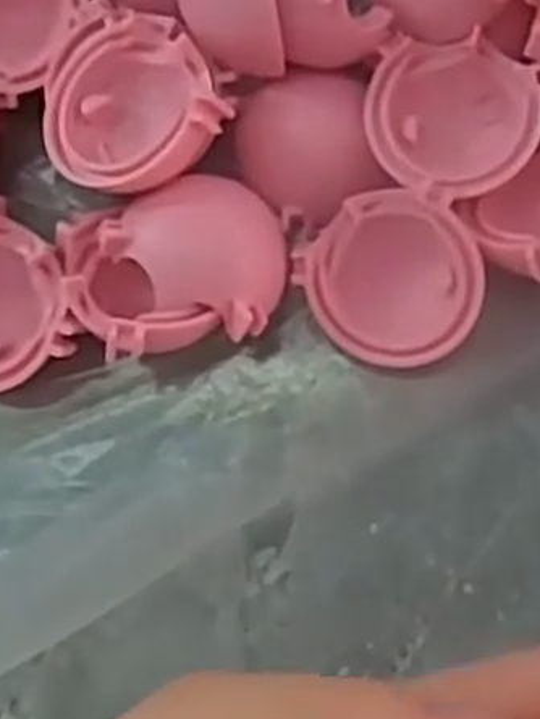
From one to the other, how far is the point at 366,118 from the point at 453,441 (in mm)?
58

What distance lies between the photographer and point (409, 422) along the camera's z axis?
0.661 feet

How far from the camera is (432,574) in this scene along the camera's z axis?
7.75 inches

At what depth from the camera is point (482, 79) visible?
19.7 centimetres

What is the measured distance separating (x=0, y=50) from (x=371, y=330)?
85 mm

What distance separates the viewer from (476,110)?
0.198 meters

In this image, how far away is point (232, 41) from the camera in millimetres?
191

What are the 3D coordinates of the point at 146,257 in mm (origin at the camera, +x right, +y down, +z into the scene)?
(-20, -17, 188)

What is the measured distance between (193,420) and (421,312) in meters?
0.045

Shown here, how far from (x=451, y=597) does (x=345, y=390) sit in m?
0.040

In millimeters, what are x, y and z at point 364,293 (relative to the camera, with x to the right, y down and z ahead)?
(16, -11, 196)

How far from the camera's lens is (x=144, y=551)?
0.201 m

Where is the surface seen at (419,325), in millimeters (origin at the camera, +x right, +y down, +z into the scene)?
(25, -6, 194)

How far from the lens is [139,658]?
0.656 feet

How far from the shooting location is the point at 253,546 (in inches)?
7.91

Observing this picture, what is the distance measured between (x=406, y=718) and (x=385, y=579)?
74 mm

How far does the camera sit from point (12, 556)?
0.664 feet

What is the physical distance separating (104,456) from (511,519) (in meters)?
0.072
